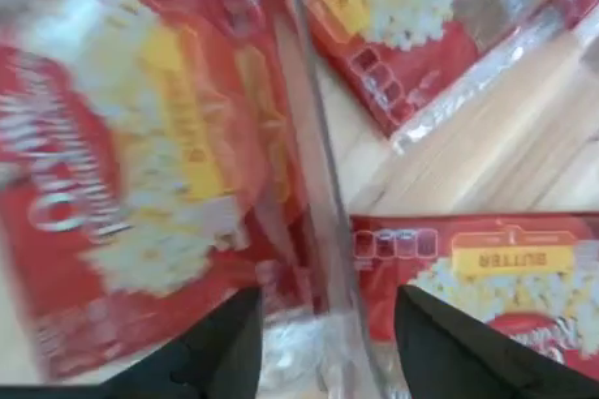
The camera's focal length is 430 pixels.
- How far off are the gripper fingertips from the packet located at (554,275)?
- Around 17.2 centimeters
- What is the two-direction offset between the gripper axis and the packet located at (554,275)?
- Right: 12.8 centimeters / down: 4.5 centimeters
